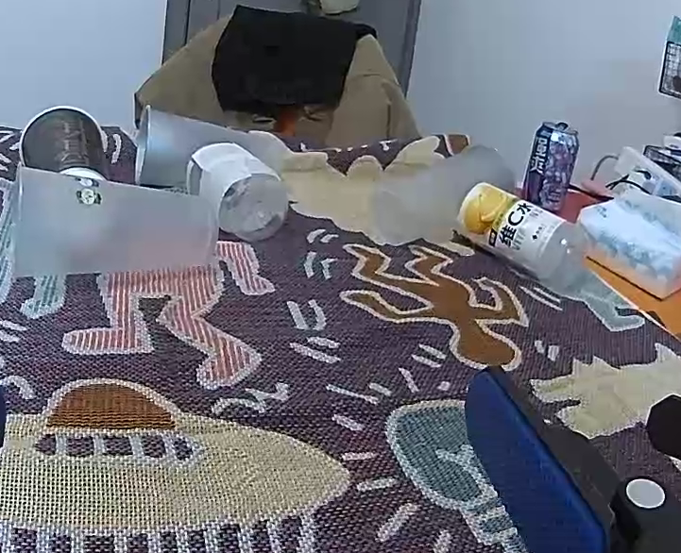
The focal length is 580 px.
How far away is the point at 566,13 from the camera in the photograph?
4.308 feet

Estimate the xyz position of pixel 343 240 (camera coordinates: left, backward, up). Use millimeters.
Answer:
(-3, -563, 35)

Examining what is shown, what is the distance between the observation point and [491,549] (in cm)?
26.5

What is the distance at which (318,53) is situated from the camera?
1135 mm

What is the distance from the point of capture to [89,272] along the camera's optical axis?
0.40 m

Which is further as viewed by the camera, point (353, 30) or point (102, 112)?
point (102, 112)

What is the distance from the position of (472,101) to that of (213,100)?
910 mm

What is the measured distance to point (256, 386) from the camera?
13.63 inches

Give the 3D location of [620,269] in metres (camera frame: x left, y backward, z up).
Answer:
(-0.323, -0.614, 0.000)

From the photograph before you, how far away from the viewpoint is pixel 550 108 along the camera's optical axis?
4.669ft

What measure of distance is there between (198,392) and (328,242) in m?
0.25

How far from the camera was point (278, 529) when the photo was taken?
0.26m

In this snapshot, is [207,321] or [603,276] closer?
[207,321]

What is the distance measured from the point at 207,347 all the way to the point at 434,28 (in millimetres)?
1828

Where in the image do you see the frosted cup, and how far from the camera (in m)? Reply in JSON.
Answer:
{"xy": [112, 226], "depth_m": 0.393}

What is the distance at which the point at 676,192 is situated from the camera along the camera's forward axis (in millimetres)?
851

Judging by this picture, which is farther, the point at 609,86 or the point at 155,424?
the point at 609,86

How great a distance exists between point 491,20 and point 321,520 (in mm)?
1669
